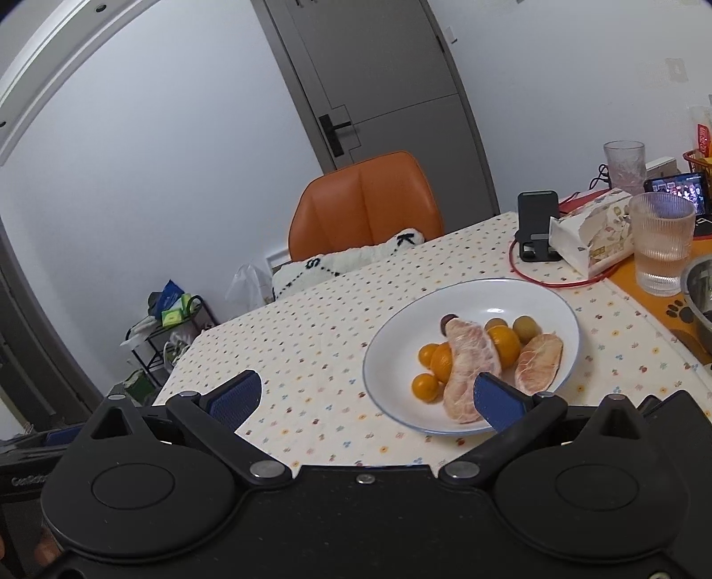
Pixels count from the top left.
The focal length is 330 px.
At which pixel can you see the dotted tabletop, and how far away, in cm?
(312,339), 47 centimeters
